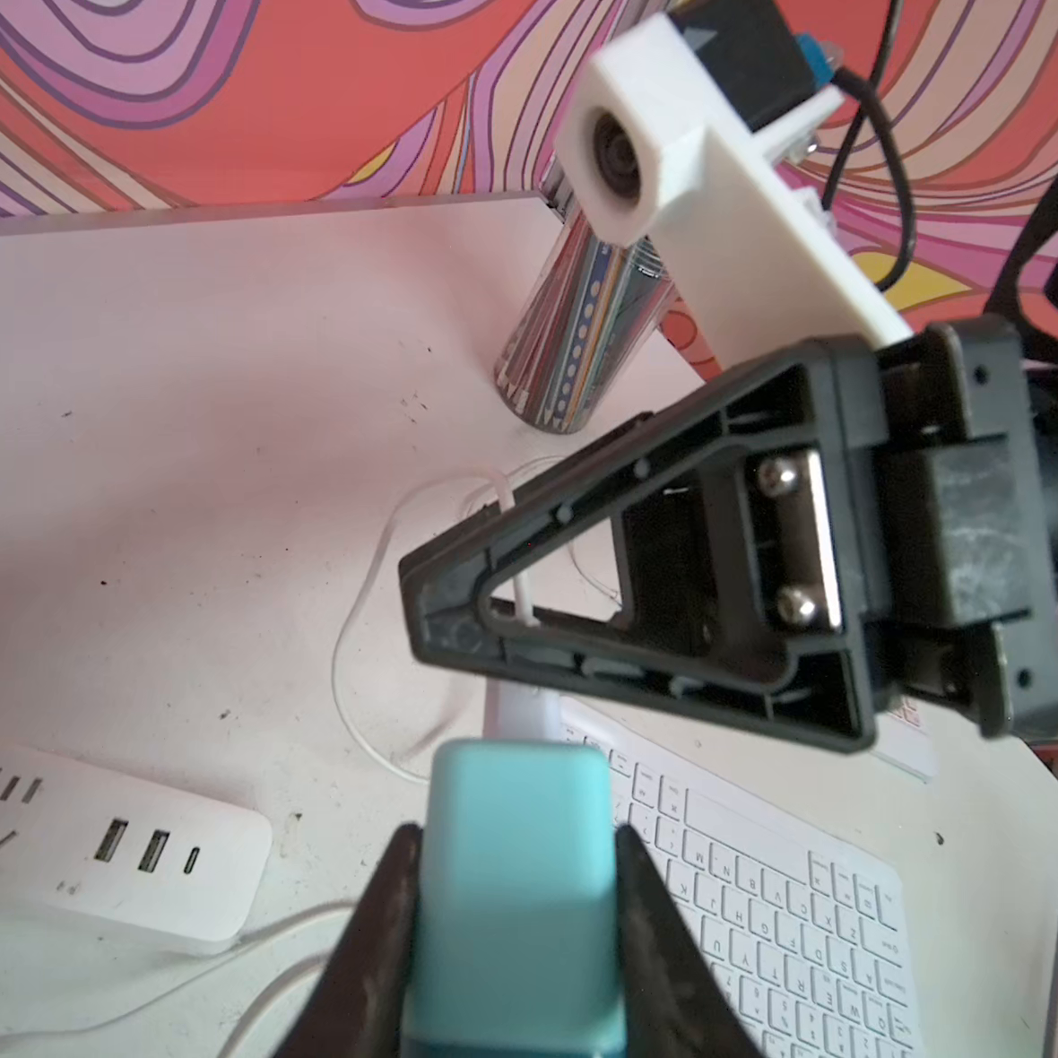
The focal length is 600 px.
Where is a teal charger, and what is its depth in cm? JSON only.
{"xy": [516, 952], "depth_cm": 7.8}
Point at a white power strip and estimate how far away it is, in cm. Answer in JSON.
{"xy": [39, 833], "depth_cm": 19.7}
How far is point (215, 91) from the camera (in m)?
0.401
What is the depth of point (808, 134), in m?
0.143
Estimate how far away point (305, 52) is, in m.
0.419
